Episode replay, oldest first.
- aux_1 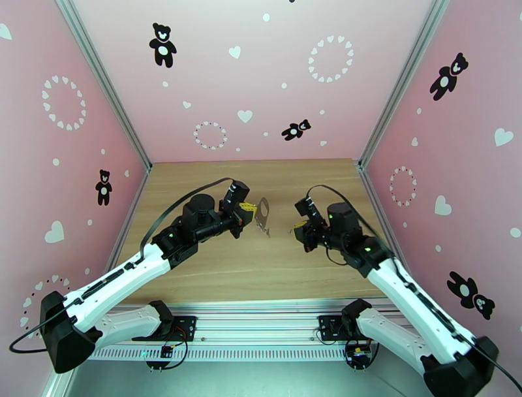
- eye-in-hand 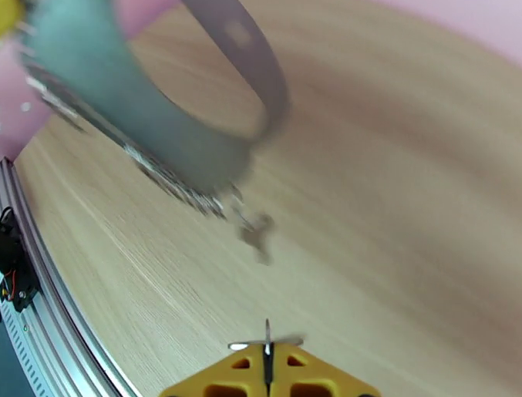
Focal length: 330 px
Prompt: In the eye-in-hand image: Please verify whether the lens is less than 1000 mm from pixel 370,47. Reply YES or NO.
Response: YES.

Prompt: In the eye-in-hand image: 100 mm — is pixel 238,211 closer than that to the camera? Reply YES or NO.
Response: NO.

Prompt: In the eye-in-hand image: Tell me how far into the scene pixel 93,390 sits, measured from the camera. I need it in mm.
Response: 286 mm.

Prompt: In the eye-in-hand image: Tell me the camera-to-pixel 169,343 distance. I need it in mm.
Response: 299 mm.

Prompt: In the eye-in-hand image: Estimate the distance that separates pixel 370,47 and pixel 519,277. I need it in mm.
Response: 384 mm.

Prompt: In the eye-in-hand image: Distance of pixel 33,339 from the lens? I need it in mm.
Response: 331 mm.

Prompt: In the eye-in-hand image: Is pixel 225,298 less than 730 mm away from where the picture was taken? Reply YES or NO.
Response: YES.

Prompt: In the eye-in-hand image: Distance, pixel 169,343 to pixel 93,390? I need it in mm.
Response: 129 mm.

